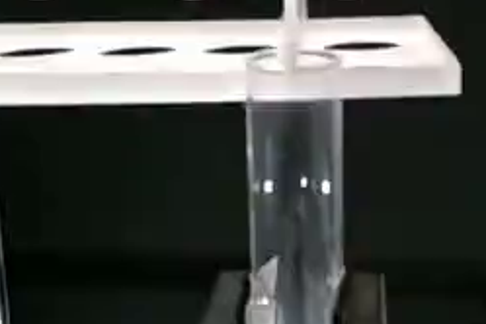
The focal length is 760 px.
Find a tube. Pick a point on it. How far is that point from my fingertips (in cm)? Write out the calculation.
Where the fingertips would meet: at (303, 311), depth ~ 15.6 cm
Tube: at (293, 133), depth ~ 14.0 cm
Forward = object depth - fingertip depth = 14.0 - 15.6 = -1.6 cm
Right of the fingertips ~ -0.1 cm
Down from the fingertips ~ -3.8 cm
Distance = sqrt(forward**2 + right**2 + down**2) = sqrt((-1.6)**2 + (-0.1)**2 + (-3.8)**2) = 4.1 cm
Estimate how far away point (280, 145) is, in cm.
14.0
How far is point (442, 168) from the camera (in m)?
1.424
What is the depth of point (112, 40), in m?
0.205
